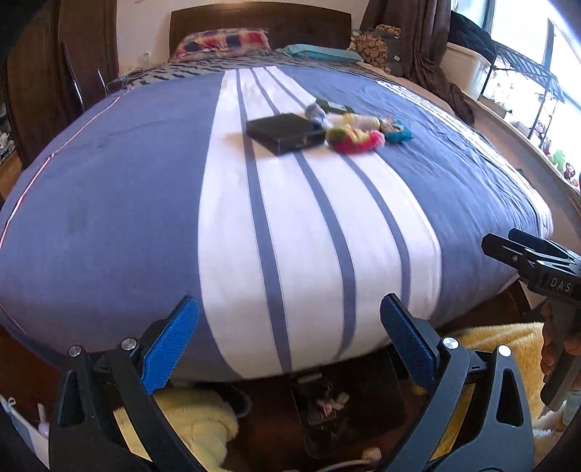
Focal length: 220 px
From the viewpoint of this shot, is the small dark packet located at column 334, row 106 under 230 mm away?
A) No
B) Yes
A
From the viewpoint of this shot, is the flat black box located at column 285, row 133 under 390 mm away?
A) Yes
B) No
A
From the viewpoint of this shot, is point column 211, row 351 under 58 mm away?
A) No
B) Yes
A
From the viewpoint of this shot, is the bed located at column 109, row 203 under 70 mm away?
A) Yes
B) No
B
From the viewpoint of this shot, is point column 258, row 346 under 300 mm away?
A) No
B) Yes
B
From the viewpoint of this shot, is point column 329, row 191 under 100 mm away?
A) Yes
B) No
B
